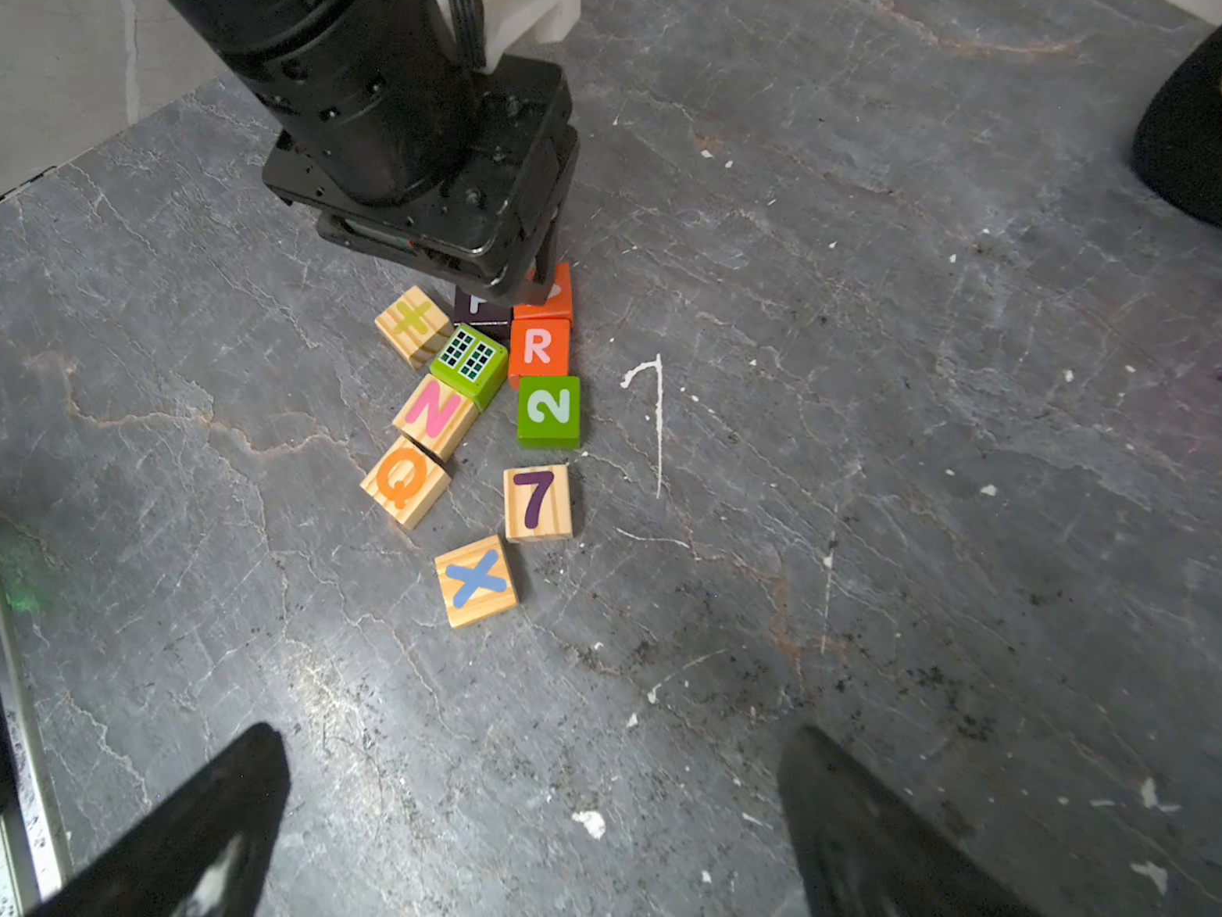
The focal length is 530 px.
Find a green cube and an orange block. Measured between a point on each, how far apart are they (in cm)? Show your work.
Green cube: pixel (550, 394), depth ≈ 24.9 cm
Orange block: pixel (540, 338), depth ≈ 25.9 cm
Gap across the image ≈ 2.7 cm
Depth gap = 25.9 - 24.9 = 1.0 cm
Total distance = sqrt(gap across the image^2 + depth gap^2) = sqrt(2.7^2 + 1.0^2) = 2.9 cm
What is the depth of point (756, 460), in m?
0.245
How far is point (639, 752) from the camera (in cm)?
21.2
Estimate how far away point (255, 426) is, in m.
0.276
